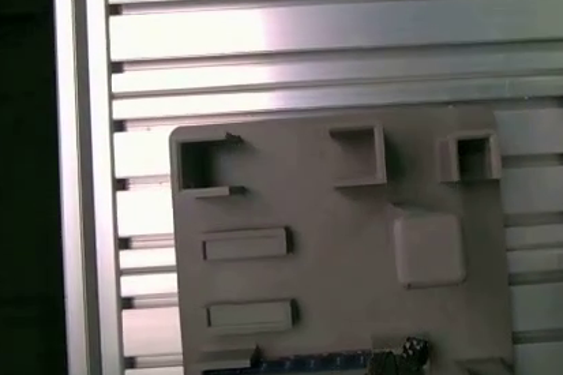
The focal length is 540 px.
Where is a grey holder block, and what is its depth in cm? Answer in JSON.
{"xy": [469, 157], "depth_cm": 35.1}
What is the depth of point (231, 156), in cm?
35.9
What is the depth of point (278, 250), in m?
0.346
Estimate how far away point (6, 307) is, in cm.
113.7
